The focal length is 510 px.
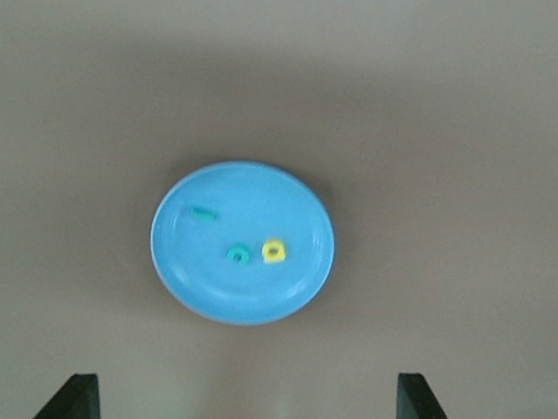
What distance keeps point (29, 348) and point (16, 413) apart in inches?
4.67

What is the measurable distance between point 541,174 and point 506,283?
0.450ft

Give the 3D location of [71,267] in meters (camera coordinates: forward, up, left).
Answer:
(0.594, -0.068, 0.242)

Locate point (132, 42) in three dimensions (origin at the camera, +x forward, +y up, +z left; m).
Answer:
(0.484, 0.161, 0.141)

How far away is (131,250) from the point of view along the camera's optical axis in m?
0.58

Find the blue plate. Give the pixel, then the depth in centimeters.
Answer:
[250, 292], 59.3 centimeters

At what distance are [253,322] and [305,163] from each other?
0.642ft

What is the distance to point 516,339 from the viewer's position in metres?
0.63

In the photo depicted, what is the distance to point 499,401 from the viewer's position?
0.67 m

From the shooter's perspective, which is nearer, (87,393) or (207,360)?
(87,393)

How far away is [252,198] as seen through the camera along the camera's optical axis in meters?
0.55

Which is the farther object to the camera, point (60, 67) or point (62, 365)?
point (62, 365)

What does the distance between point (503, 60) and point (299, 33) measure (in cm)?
20.0

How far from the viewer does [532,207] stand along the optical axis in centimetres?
55.1

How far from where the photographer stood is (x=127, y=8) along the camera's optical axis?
0.47 metres

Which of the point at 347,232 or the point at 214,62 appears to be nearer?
the point at 214,62

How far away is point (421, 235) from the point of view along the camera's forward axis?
568 millimetres

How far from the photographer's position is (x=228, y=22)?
1.558 ft
